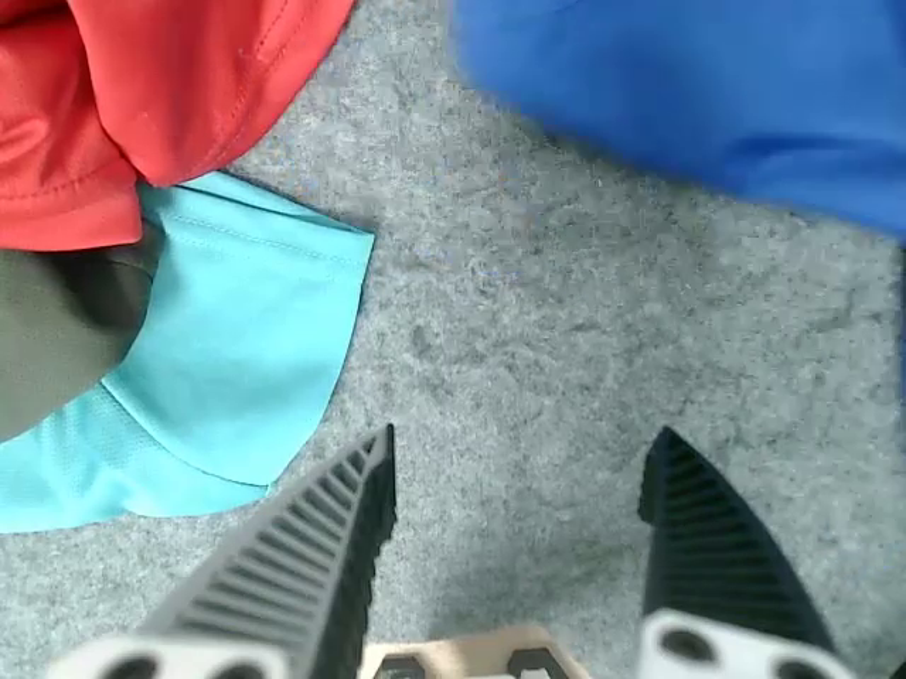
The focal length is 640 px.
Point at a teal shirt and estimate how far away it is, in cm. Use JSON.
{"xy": [225, 352], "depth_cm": 22.0}
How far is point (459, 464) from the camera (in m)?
0.240
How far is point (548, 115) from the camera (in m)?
0.216
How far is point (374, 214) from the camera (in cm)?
22.1
